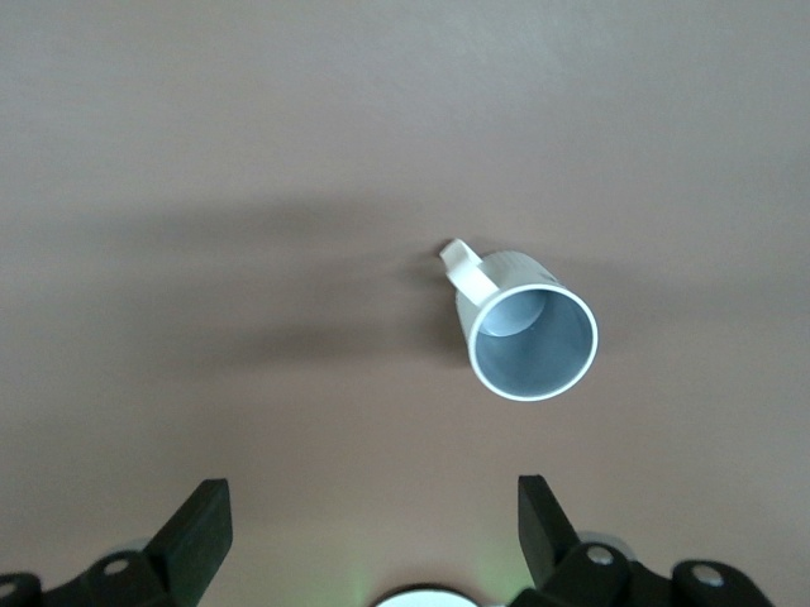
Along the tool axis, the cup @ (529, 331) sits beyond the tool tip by 225 millimeters.
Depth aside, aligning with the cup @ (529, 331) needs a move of 109 millimeters to the right and 13 millimeters up.
